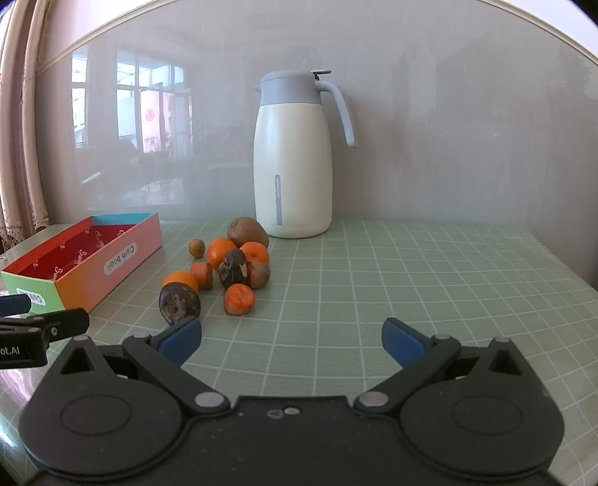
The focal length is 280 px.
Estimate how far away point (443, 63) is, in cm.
38.3
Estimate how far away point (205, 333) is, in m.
0.24
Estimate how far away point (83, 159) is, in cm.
56.1
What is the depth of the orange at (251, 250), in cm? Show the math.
Real size ≈ 3.4 cm
Edge pixels: (240, 249), (268, 254)
Apparent size = sqrt((268 - 240)^2 + (254 - 249)^2) = 28 px
Distance = focal length * real size / apparent size = 280 * 3.4 / 28 = 34.0 cm
